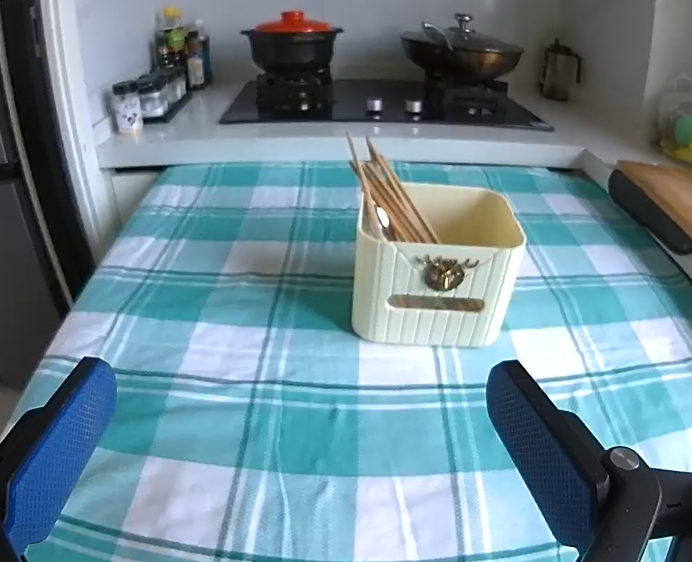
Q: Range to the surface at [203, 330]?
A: approximately 18.2 inches
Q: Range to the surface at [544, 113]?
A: approximately 40.5 inches
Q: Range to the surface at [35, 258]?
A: approximately 33.2 inches
